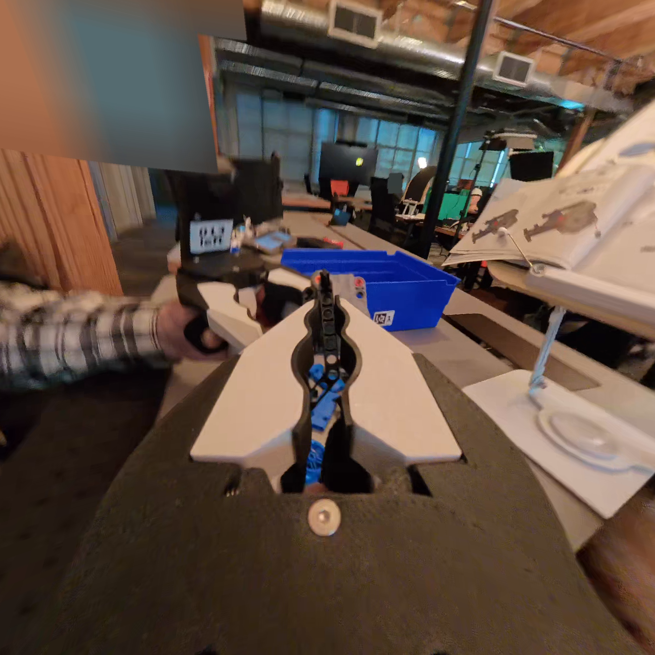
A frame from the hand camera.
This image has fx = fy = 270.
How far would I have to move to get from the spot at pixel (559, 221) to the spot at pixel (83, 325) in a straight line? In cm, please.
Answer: About 50.1 centimeters.
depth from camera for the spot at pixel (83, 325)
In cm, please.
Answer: About 27.7 centimeters.
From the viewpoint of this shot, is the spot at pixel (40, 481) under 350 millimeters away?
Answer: Yep.
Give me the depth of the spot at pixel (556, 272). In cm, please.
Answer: About 26.7 centimeters.
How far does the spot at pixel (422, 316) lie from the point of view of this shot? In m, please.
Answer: About 0.515 meters.
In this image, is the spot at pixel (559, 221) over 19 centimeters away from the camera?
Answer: Yep.
